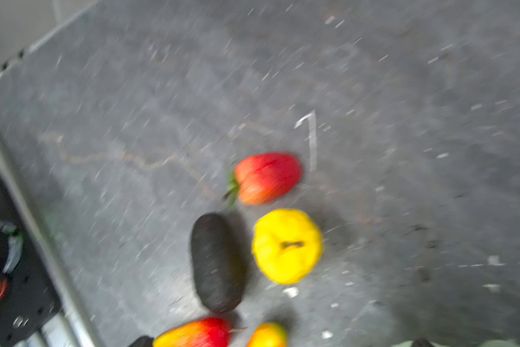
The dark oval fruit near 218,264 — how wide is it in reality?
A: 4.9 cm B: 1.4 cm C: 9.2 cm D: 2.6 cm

A

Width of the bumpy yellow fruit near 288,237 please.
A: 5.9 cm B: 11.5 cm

A

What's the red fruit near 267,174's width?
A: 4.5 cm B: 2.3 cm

A

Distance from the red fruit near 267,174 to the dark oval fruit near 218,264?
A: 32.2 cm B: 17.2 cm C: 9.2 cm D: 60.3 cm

C

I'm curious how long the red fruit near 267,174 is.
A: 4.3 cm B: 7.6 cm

B

